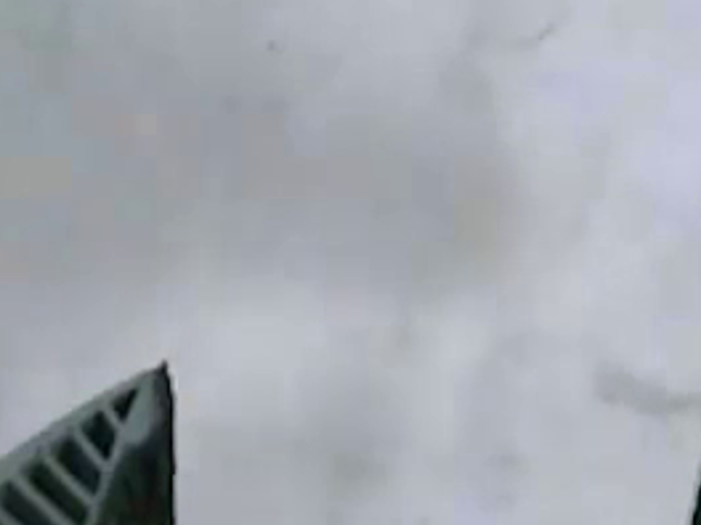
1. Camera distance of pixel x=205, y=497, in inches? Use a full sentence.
Pixel x=205, y=497 lies at roughly 5.8 inches from the camera.
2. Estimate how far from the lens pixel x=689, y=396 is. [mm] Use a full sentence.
The distance from the camera to pixel x=689, y=396 is 152 millimeters.
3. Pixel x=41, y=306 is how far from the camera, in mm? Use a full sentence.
Pixel x=41, y=306 sits 140 millimeters from the camera.
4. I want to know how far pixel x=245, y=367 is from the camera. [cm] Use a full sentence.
In camera coordinates, pixel x=245, y=367 has a depth of 14.4 centimeters.
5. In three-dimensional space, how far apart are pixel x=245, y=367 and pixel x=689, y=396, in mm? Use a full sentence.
The vector from pixel x=245, y=367 to pixel x=689, y=396 has a length of 54 millimeters.
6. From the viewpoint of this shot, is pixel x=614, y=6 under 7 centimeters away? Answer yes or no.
no
